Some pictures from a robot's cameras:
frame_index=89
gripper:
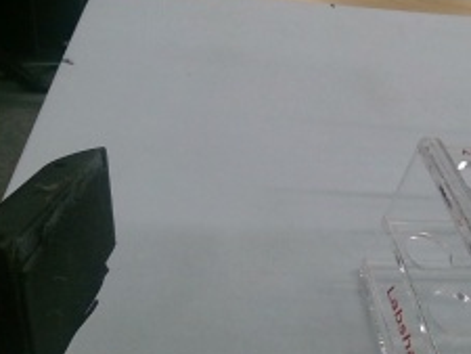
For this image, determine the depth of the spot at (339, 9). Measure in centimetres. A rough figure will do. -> 39 centimeters, roughly.
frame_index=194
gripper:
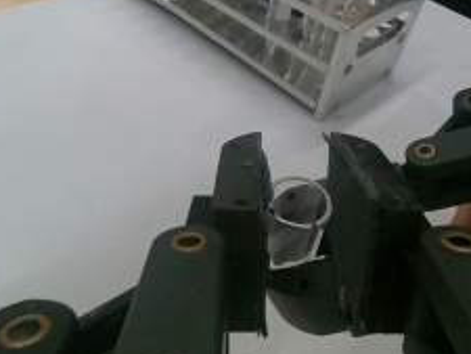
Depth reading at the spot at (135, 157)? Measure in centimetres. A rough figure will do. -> Approximately 27 centimeters.
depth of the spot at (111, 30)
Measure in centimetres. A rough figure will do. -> 36 centimeters or so.
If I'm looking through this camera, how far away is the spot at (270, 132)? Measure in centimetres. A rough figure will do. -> 30 centimeters, roughly.
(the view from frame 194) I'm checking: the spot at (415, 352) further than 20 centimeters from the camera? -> nope
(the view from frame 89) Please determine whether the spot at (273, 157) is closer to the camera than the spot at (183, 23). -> yep
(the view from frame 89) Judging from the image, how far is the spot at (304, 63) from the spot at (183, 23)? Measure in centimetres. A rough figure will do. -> Somewhere around 10 centimeters.
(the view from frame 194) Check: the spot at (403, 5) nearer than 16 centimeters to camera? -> nope
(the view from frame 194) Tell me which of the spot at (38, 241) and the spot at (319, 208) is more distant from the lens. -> The spot at (38, 241) is the more distant one.
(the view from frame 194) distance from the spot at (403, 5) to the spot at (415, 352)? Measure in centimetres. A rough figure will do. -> roughly 28 centimeters
